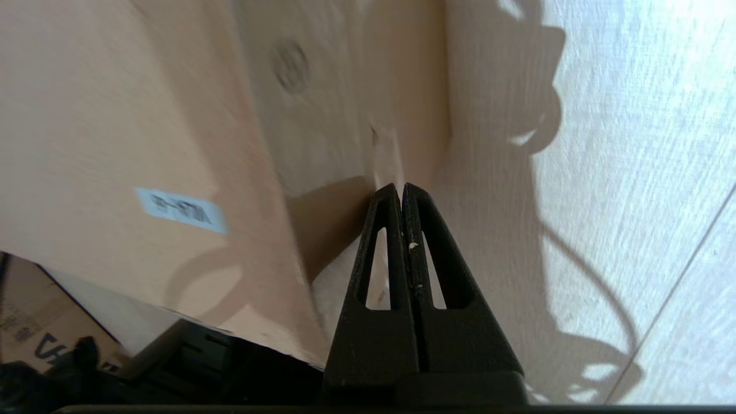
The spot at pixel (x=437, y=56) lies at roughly 195 millimeters from the camera.
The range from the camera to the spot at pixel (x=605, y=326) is 265 millimeters.
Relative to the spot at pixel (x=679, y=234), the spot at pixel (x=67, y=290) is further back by 665 millimeters.
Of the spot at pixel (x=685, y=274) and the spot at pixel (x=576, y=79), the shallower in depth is the spot at pixel (x=576, y=79).
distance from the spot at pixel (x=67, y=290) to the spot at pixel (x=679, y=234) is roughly 1127 millimeters
